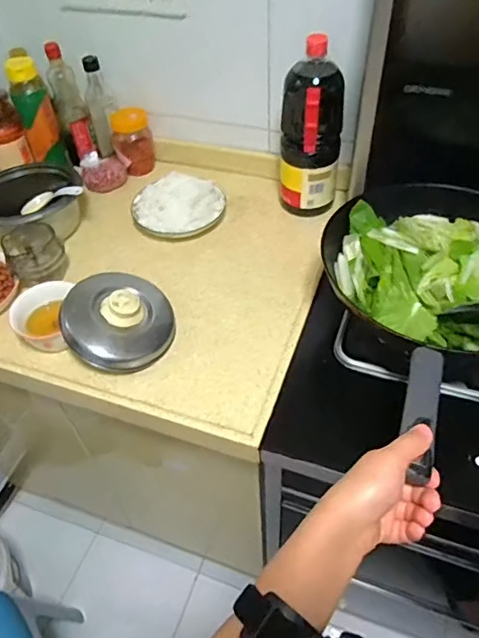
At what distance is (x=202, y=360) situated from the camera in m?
0.757

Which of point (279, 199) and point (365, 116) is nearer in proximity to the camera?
point (365, 116)

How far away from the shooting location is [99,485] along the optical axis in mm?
1406

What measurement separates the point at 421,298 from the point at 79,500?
1138 millimetres

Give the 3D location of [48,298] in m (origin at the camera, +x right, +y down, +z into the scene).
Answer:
(-0.293, -0.032, 0.782)

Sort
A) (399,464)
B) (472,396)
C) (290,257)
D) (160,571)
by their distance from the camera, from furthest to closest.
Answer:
1. (160,571)
2. (290,257)
3. (472,396)
4. (399,464)

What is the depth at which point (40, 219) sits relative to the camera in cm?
86.9

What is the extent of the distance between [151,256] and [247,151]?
320mm

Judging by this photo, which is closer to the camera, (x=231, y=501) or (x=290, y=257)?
(x=290, y=257)

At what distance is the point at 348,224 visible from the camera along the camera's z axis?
74.8cm

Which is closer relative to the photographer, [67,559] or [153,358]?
[153,358]

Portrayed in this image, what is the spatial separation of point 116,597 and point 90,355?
90.8 centimetres

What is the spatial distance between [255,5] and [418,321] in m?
0.604

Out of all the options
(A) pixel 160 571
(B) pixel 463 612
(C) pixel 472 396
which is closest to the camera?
(C) pixel 472 396

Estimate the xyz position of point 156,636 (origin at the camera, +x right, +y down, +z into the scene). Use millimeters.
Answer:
(-202, 779, 1250)

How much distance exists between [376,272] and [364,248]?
0.199 ft

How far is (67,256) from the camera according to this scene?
916mm

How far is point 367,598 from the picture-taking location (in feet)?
3.989

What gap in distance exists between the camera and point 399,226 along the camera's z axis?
2.517 feet

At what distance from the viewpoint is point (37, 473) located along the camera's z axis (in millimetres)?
1418

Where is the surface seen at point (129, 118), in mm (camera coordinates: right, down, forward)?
(-220, -401, 1023)

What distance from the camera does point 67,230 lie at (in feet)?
2.888

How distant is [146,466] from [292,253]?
0.778m
